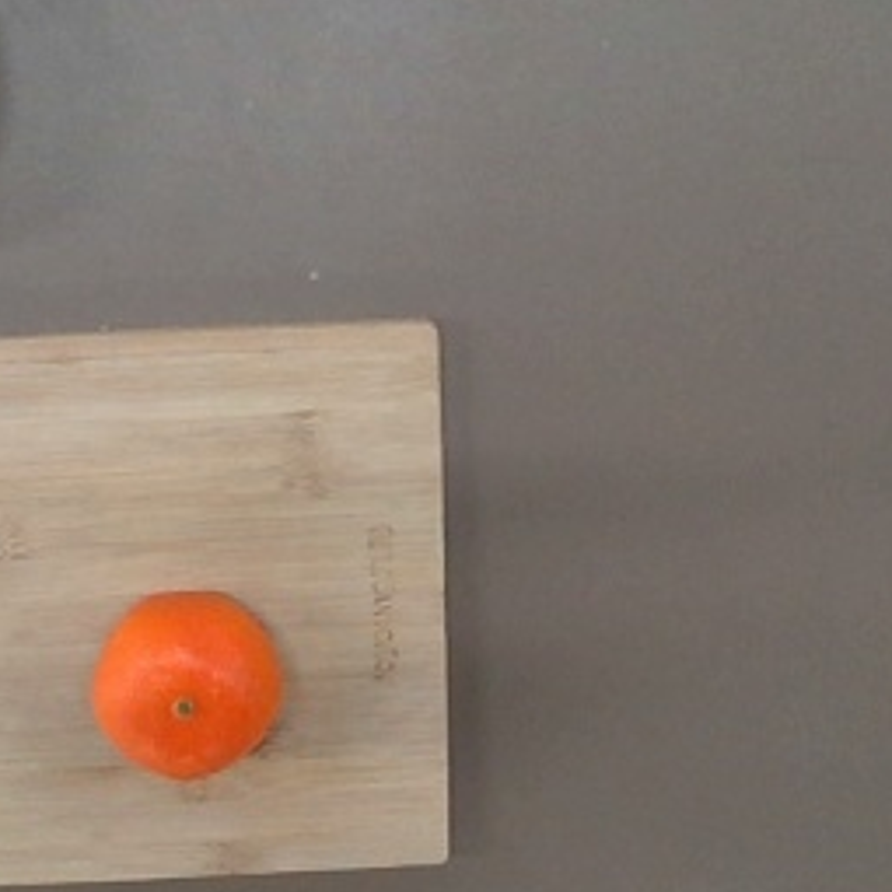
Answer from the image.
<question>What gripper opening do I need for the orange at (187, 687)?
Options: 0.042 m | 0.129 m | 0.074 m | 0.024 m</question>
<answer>0.074 m</answer>
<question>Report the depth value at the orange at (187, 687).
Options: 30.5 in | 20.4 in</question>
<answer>20.4 in</answer>
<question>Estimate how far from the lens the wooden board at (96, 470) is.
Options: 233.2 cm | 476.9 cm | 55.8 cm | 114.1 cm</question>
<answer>55.8 cm</answer>
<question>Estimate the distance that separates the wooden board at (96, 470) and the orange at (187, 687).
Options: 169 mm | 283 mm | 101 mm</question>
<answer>101 mm</answer>
